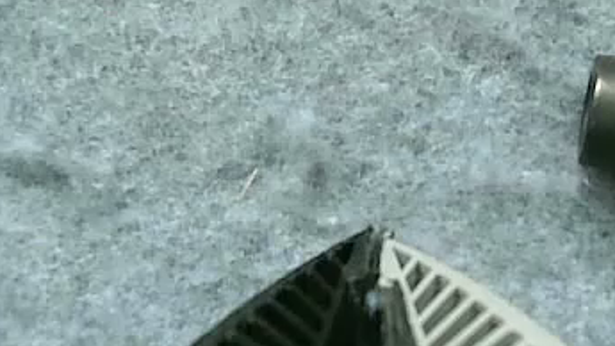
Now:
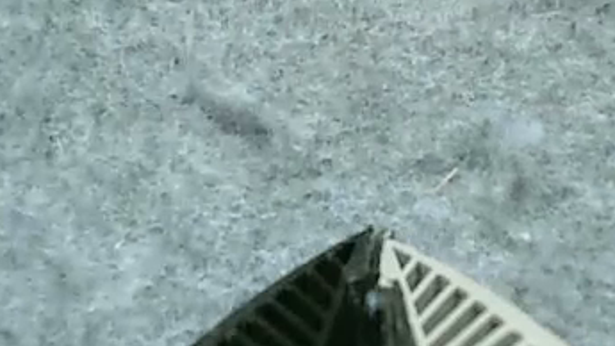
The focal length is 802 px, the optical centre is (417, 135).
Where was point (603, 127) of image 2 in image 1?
[387, 96]
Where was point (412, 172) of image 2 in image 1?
[216, 182]
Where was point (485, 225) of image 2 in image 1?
[297, 218]
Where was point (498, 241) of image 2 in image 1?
[310, 231]
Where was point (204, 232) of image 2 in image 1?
[26, 291]
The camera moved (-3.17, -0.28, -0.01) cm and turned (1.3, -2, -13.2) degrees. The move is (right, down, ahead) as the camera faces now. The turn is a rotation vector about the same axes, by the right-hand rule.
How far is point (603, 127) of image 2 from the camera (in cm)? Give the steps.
Match in image 1: (387, 96)
Lens distortion: small
Without the rotation = (387, 96) rotated by (-1.3, 2, 13.2) degrees = (422, 111)
Parallax in x = 422 - 603 = -181 px
Pixels from centre = 422 - 417 = 5 px
Depth = (focal length * move right - pixels from centre * move ahead) / parallax = (802 * (-3.17) - 5 * (-0.01)) / (-181) = (-2542.34 - (-0.05)) / (-181) = -2542.29 / (-181) = 14.0 cm
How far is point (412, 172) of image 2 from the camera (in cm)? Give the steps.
Match in image 1: (216, 182)
Lens distortion: small
Without the rotation = (216, 182) rotated by (-1.3, 2, 13.2) degrees = (238, 156)
Parallax in x = 238 - 412 = -174 px
Pixels from centre = 238 - 417 = -179 px
Depth = (focal length * move right - pixels from centre * move ahead) / parallax = (802 * (-3.17) - (-179) * (-0.01)) / (-174) = (-2542.34 - 1.79) / (-174) = -2544.13 / (-174) = 14.6 cm
